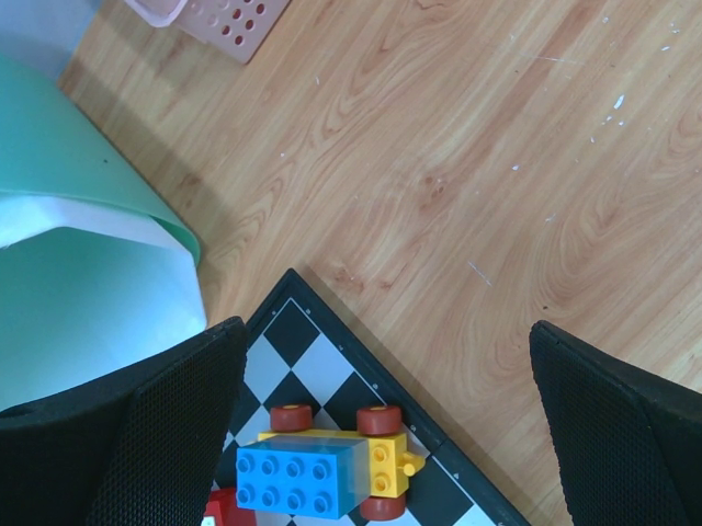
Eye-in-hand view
Operator: In which direction and by how much should the end effector translate sideways to align with the pink basket at 230,24?
A. right by 127 millimeters
B. left by 127 millimeters
Robot: B.
Operator: The chessboard at 314,367: nearer than 90 millimeters to the end effector's fingertips?
A. Yes
B. No
Robot: B.
Operator: What's the sideways correction so the jaws line up with the teal bin at 59,252?
A. left by 316 millimeters
B. right by 316 millimeters
Robot: A.
Operator: What forward advance puts the fingertips level with the pink basket at 230,24?
A. 293 millimeters
B. 166 millimeters
C. 94 millimeters
D. 517 millimeters
Robot: A.
